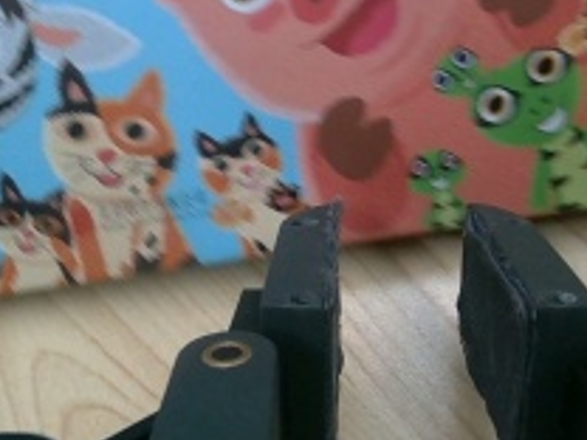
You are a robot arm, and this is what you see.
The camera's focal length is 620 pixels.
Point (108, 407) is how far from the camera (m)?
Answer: 0.125 meters
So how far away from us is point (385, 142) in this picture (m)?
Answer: 0.120 meters
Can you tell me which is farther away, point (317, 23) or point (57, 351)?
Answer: point (57, 351)
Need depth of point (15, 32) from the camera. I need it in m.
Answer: 0.104 meters
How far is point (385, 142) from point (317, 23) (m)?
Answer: 0.032 meters
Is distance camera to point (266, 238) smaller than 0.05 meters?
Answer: no
